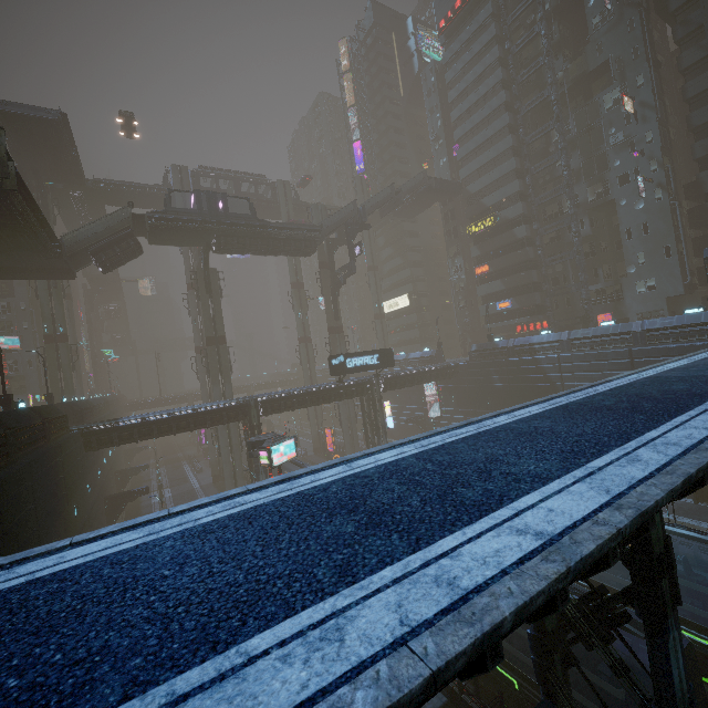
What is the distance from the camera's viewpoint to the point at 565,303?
45.7 m

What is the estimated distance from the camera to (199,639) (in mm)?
2797

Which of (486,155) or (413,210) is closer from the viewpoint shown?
(486,155)

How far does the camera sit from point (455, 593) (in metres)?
2.96

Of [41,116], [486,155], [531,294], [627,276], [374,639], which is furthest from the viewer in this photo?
[486,155]

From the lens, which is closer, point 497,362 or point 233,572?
point 233,572

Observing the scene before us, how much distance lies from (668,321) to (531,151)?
1241 inches

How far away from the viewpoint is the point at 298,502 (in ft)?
17.6

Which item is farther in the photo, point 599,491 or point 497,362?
point 497,362

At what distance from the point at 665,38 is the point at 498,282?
35.0 metres

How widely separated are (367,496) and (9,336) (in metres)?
63.6

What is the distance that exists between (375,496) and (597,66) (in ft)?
184

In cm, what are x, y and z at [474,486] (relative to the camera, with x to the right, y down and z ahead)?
(172, 189, 506)

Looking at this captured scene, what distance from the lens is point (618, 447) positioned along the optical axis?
229 inches

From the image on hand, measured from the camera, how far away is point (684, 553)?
15.8 meters

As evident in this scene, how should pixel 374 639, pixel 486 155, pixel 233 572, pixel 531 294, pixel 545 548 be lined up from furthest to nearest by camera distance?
pixel 486 155
pixel 531 294
pixel 233 572
pixel 545 548
pixel 374 639

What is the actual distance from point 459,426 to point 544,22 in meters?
56.5

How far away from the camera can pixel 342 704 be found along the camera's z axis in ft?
6.83

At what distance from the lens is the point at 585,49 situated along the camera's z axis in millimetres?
40688

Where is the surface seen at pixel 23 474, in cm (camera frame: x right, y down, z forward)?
(-1297, 472, 1391)

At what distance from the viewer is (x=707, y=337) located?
26.3 m

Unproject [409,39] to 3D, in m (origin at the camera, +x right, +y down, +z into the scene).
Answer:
(10.73, -60.46, 68.00)

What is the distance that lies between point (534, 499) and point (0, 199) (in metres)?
29.7
